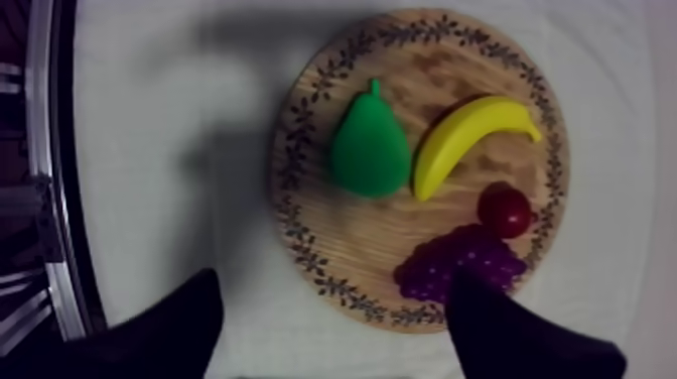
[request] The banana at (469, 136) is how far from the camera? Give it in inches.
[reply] 12.3 in
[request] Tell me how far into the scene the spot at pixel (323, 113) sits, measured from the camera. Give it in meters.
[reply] 0.314 m
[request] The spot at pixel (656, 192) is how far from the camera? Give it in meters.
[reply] 0.427 m
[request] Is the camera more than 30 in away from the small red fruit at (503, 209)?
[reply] no
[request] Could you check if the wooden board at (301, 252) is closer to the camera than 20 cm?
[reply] no
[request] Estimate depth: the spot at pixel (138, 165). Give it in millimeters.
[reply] 292 mm
